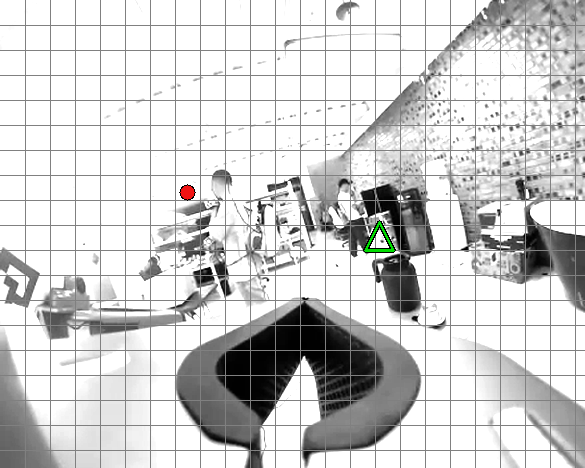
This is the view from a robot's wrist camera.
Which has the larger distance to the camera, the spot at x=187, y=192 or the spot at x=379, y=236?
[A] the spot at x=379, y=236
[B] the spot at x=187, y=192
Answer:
[B] the spot at x=187, y=192
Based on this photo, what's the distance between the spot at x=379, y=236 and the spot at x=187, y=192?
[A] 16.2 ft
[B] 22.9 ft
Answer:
[A] 16.2 ft
